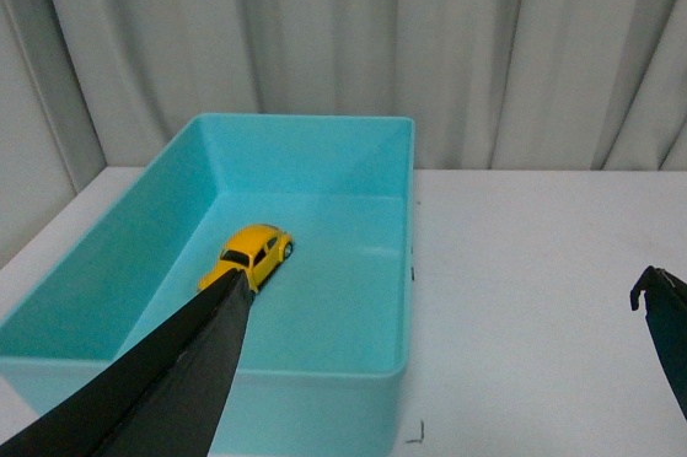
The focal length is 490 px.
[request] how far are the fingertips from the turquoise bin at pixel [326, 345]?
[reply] Estimated at 31.6cm.
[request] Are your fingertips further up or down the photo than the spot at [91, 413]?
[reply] In the photo, the fingertips appear further up.
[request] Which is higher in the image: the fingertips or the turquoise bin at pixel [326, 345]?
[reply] In the image, the fingertips appear higher than the turquoise bin at pixel [326, 345].
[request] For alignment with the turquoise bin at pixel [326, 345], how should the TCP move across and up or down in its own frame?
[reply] Go 6.1cm left and 24.6cm down.
